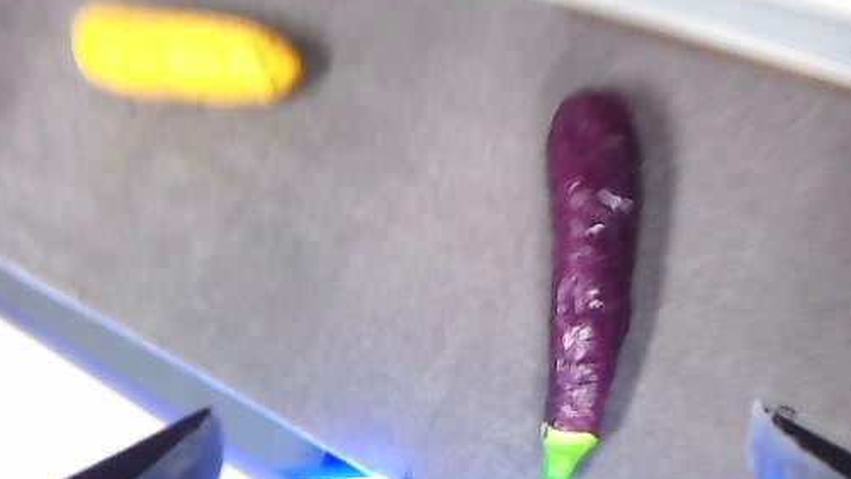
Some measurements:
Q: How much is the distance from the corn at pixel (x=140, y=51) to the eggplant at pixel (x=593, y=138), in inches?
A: That's roughly 9.3 in.
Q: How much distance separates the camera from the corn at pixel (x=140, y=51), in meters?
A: Its depth is about 0.384 m.
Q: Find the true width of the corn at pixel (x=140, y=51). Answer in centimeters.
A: Around 4.5 cm across.
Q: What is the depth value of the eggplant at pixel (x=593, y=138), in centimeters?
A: It's 31.2 cm away.
